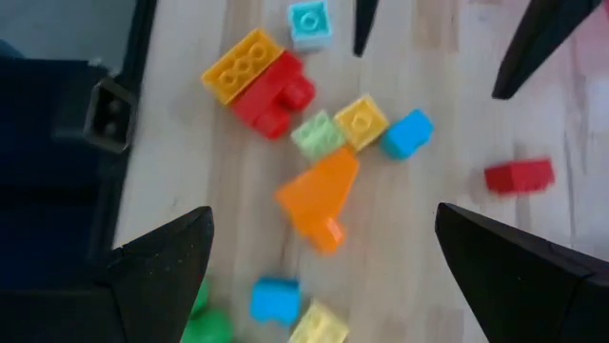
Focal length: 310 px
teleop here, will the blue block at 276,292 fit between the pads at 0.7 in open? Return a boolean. False
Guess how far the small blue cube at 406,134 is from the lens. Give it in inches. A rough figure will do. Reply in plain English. The small blue cube at 406,134 lies at roughly 9 in from the camera.
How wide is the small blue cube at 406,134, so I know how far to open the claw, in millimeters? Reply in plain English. A grasp on the small blue cube at 406,134 requires a jaw opening of about 23 mm.
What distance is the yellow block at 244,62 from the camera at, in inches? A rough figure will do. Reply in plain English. In camera coordinates, the yellow block at 244,62 has a depth of 10 in.
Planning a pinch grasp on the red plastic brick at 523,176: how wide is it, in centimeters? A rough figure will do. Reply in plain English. The red plastic brick at 523,176 has a width of 2 cm.
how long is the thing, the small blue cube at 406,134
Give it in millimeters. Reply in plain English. Based on the photo, the length of the small blue cube at 406,134 is estimated at 39 mm.
